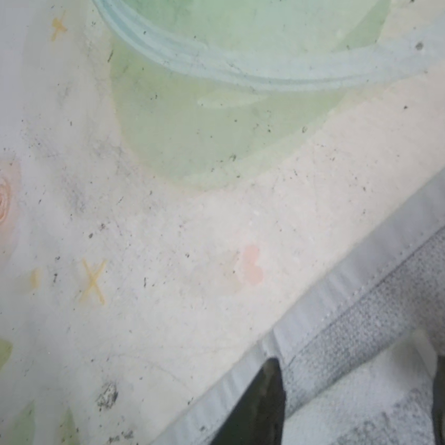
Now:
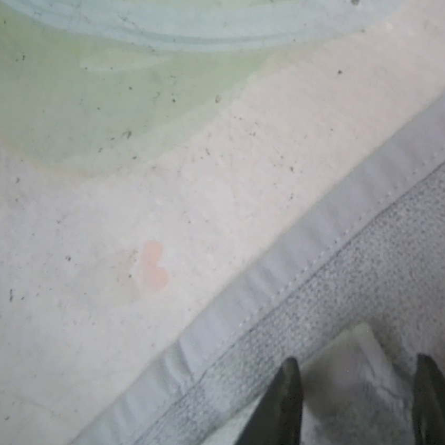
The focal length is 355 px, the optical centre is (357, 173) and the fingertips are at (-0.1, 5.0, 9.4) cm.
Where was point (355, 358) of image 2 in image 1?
[412, 356]
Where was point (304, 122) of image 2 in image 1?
[375, 149]
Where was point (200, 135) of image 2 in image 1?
[290, 159]
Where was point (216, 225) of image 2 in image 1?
[302, 233]
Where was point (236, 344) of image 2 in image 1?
[319, 336]
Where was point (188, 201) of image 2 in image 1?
[280, 213]
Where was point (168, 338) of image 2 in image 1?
[263, 324]
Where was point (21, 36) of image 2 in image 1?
[154, 79]
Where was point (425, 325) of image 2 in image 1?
out of view
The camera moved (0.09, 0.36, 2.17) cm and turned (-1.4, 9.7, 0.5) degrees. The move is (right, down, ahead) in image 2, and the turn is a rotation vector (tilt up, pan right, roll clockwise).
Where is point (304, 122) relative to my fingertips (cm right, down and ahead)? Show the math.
Same point in image 1: (375, 149)
Lens distortion: small
Without the rotation = (375, 149) rotated by (1.4, -9.7, -0.5) degrees = (314, 140)
Parallax in y = 140 − 122 = 18 px
Pixels from centre = 140 − 173 = -33 px
Depth = (focal length × move down − pixels from centre × move ahead) ÷ parallax = (355 × 0.36 − (-33) × 2.17) ÷ 18 = (127.8 − (-71.61)) ÷ 18 = 199.41 ÷ 18 = 11.1 cm
Right of the camera = (x − centre x) × depth ÷ focal length = (304 − 357) × 11.1 ÷ 355 = -1.7 cm
Down from the camera = (y − centre y) × depth ÷ focal length = (122 − 173) × 11.1 ÷ 355 = -1.6 cm
Offset = (right, down, depth) − fingertips = (-1.7, -1.6, 11.1) − (-0.1, 5.0, 9.4) = (-1.6, -6.6, 1.7) cm
Between the fingers? no
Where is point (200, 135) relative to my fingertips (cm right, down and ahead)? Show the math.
Same point in image 1: (290, 159)
Lens distortion: small
Without the rotation = (290, 159) rotated by (1.4, -9.7, -0.5) degrees = (225, 150)
Parallax in x = 225 − 200 = 25 px
Pixels from centre = 225 − 357 = -132 px
Depth = (focal length × move right − pixels from centre × move ahead) ÷ parallax = (355 × 0.09 − (-132) × 2.17) ÷ 25 = (31.95 − (-286.44)) ÷ 25 = 318.39 ÷ 25 = 12.7 cm
Right of the camera = (x − centre x) × depth ÷ focal length = (200 − 357) × 12.7 ÷ 355 = -5.6 cm
Down from the camera = (y − centre y) × depth ÷ focal length = (135 − 173) × 12.7 ÷ 355 = -1.4 cm
Offset = (right, down, depth) − fingertips = (-5.6, -1.4, 12.7) − (-0.1, 5.0, 9.4) = (-5.5, -6.4, 3.3) cm
Between the fingers? no
